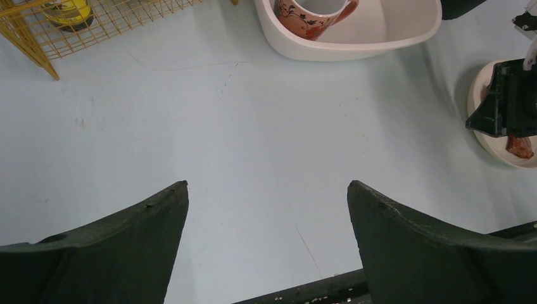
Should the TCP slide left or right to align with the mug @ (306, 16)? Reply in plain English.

With respect to the fingers, the mug @ (306, 16) is located on the right.

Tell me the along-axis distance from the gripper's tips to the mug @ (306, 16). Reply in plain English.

For the fingertips to be even with the mug @ (306, 16), the arm must advance 0.23 m.

